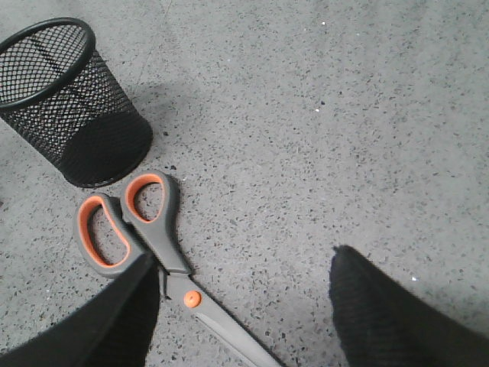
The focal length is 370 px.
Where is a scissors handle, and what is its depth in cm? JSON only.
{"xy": [97, 200], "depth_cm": 28.1}
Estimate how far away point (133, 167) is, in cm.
30.4
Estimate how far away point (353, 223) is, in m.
0.236
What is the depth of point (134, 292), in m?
0.089
